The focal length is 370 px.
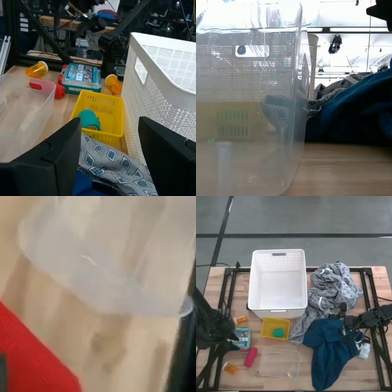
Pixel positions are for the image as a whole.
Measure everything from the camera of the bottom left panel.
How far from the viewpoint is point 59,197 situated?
0.326m

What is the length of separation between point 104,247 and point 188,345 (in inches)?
5.61

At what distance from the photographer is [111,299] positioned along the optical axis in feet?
1.126

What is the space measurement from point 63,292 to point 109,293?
0.050 metres

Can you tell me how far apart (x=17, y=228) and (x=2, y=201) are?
25 millimetres

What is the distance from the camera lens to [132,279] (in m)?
0.362

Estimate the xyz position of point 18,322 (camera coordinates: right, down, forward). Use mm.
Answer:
(-54, 19, 248)

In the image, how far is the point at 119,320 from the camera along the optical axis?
1.134ft

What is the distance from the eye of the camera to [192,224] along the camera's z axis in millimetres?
430

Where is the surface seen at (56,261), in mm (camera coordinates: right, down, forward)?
(-36, -27, 312)

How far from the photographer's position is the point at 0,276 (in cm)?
28.2

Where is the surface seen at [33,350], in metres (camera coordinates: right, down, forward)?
(-0.044, 0.038, 0.249)

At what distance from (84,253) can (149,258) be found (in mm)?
81

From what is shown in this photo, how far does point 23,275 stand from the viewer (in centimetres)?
29.3

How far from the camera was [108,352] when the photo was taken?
1.093 ft

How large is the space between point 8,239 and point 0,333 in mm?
87

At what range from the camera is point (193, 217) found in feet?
1.421

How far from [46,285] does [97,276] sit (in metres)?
0.054
